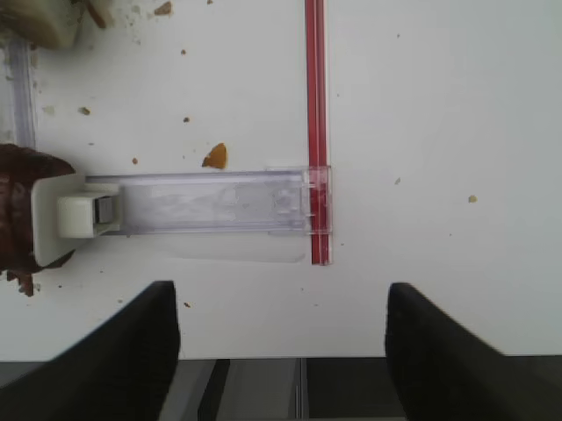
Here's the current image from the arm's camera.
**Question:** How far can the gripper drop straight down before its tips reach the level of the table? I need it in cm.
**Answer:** 12.9 centimeters

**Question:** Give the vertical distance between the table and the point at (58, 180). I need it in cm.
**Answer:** 4.2 centimeters

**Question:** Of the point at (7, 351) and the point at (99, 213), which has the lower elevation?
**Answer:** the point at (7, 351)

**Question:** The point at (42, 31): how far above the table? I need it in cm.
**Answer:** 4.5 centimeters

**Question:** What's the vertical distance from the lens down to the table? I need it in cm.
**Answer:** 24.3 centimeters

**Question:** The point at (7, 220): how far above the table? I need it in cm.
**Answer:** 6.2 centimeters

